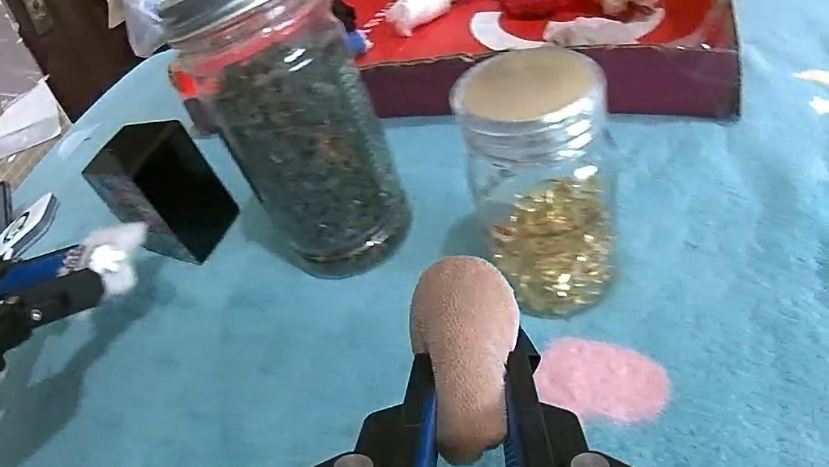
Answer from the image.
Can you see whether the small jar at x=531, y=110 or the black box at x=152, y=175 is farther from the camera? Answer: That's the black box.
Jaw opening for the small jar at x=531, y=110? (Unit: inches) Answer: I'd estimate 1.7 inches.
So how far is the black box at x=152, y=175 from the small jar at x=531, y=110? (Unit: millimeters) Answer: Just about 185 millimeters.
